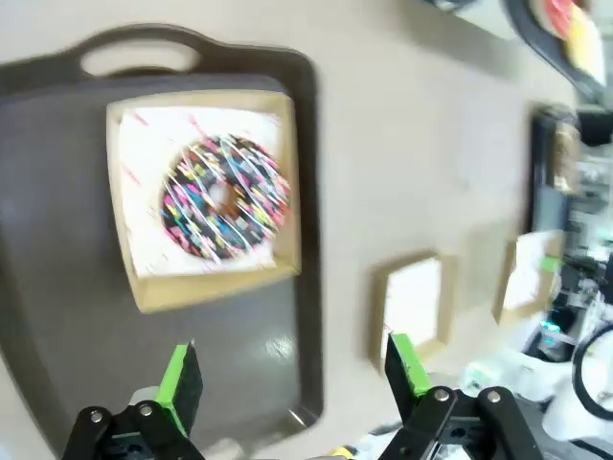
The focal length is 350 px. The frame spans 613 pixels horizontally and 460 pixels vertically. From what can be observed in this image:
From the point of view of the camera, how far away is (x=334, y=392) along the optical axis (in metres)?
0.407

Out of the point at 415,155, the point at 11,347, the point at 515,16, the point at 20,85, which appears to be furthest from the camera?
the point at 415,155

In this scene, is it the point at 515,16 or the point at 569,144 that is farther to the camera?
the point at 569,144

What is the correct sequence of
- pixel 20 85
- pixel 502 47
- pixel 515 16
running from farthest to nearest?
pixel 502 47
pixel 515 16
pixel 20 85

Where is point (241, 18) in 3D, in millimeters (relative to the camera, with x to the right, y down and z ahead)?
(-51, -191, 260)

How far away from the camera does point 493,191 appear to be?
527 mm

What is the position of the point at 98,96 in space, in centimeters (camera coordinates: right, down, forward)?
(-15.2, -10.6, 21.5)

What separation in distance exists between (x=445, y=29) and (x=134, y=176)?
43.8 cm

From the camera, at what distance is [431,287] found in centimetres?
45.6

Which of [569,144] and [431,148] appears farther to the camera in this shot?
[569,144]

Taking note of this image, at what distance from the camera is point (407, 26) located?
35.8cm

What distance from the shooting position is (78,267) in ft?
0.759

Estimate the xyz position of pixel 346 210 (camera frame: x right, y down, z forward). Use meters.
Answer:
(0.048, -0.028, 0.360)

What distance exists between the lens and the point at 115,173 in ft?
0.702

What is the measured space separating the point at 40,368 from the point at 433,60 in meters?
0.549

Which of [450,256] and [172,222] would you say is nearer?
[172,222]

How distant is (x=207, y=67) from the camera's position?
0.815 feet

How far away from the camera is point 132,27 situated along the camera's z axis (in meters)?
0.187

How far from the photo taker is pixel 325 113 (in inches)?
12.74

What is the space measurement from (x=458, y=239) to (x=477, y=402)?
0.441m

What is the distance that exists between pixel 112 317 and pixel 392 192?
1.045 ft

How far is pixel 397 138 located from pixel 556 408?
0.789 metres

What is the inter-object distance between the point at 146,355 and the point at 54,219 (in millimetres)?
138
